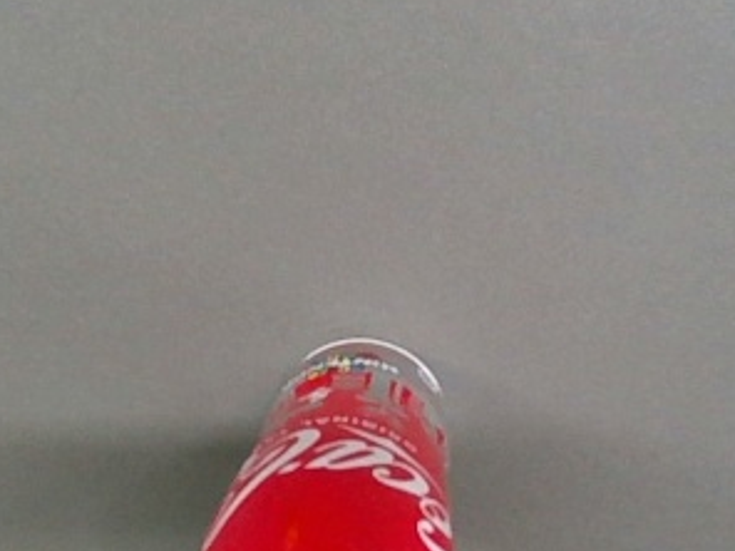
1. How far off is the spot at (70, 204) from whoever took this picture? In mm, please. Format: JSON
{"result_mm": 284}
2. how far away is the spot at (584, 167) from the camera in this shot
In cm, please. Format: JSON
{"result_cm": 27.9}
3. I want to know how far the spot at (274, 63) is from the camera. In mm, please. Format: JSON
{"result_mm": 276}
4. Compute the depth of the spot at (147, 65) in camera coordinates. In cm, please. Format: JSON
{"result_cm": 27.7}
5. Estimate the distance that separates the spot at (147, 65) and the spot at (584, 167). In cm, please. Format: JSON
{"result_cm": 12.8}
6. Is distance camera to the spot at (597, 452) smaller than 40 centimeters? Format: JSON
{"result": true}
